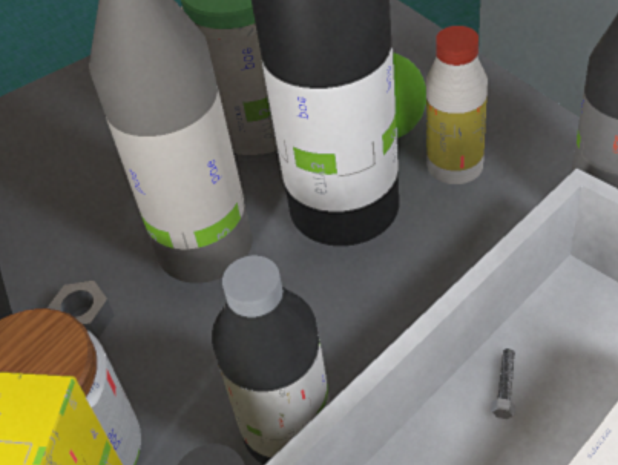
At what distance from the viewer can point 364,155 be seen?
23.09 inches

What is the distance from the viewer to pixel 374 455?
53.6 centimetres

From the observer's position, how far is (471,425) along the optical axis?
21.33 inches

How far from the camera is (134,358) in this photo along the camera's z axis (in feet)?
1.984

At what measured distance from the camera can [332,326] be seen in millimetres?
605

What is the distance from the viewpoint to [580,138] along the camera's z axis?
58.9 cm
